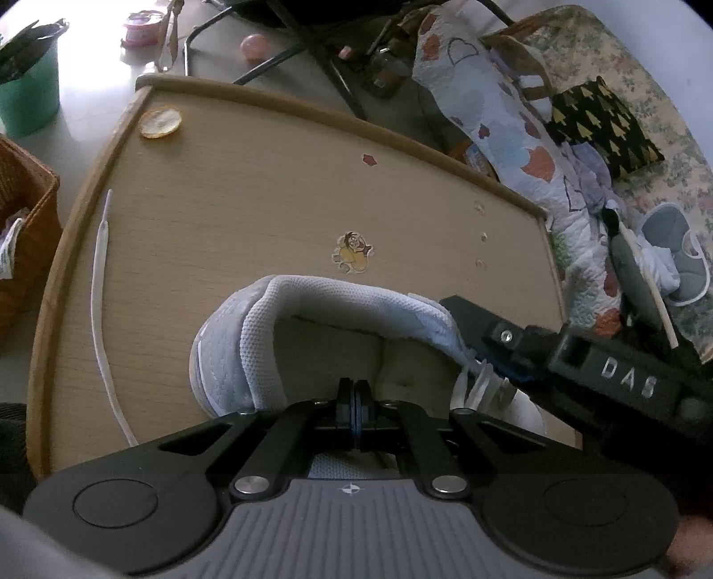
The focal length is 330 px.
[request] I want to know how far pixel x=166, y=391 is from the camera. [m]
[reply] ~0.136m
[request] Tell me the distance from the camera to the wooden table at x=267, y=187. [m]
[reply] ~0.198m
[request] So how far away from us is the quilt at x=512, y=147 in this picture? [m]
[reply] ~0.716m
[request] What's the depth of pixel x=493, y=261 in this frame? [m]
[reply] ~0.280m
